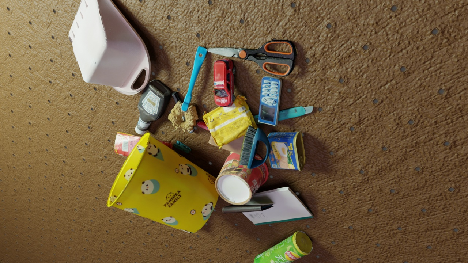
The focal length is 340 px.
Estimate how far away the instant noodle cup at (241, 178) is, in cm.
95.1
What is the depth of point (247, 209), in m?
0.94
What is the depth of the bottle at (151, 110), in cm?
100.3
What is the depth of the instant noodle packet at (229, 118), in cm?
88.4
